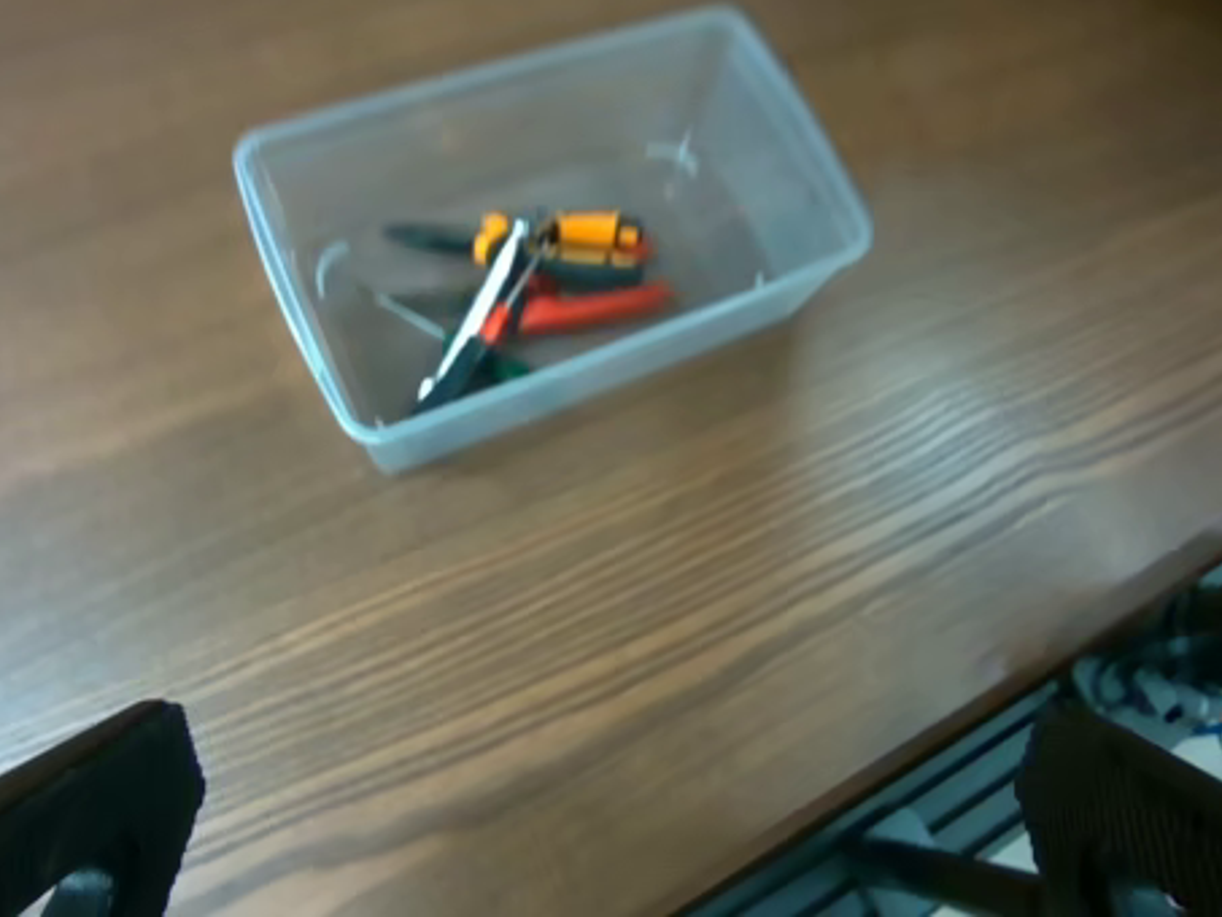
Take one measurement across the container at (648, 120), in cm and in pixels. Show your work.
Real size: about 31.3 cm
Edge pixels: (287, 316), (807, 113)
Apparent size = sqrt((807 - 287)^2 + (316 - 113)^2) = 558 px
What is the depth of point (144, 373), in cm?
50.1
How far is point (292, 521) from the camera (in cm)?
48.7
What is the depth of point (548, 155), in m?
0.576
